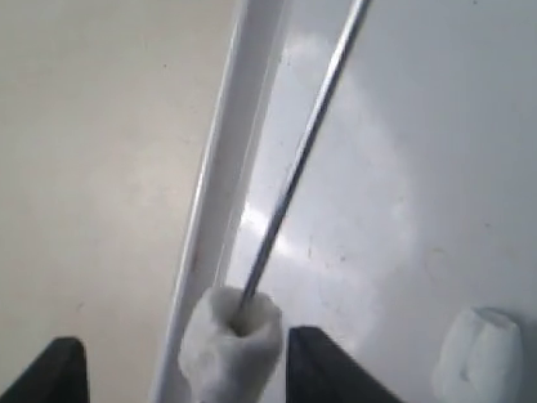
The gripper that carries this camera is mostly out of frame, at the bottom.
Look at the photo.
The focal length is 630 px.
the tray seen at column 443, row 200 distance (gripper tips) ... 11.5 centimeters
